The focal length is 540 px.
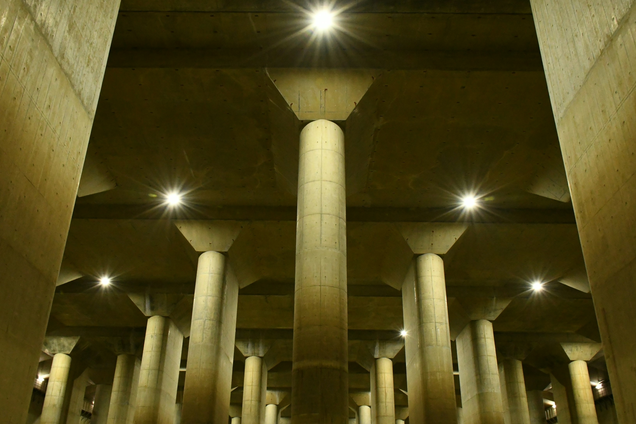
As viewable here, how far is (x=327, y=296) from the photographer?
412 inches

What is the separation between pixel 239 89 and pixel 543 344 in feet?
82.2

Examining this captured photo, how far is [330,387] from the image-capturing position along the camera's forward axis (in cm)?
970

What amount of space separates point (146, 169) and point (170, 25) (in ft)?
19.2

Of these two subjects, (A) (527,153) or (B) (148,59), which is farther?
(A) (527,153)

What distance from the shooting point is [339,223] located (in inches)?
449

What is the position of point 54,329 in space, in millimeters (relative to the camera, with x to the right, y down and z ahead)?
(-14897, 6655, 30253)

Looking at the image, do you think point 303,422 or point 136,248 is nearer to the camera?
point 303,422

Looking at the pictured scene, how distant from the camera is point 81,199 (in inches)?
738

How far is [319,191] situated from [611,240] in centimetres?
612

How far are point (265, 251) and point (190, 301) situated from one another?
6541 millimetres

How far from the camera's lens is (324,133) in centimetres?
1250

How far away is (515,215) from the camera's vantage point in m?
19.2

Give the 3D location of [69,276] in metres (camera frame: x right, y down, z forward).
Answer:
(-10.92, 2.83, 23.54)

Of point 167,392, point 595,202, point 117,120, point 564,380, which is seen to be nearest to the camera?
point 595,202

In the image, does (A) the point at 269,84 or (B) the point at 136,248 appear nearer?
(A) the point at 269,84

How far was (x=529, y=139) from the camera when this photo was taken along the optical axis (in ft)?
51.4

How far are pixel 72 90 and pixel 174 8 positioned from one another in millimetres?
5284

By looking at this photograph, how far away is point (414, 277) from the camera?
1924cm

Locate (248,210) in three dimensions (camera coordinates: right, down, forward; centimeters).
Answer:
(-250, -6, 1923)

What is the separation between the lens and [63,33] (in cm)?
739

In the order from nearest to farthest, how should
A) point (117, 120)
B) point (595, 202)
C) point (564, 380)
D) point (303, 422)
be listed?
point (595, 202), point (303, 422), point (117, 120), point (564, 380)

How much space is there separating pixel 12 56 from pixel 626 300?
7586 millimetres
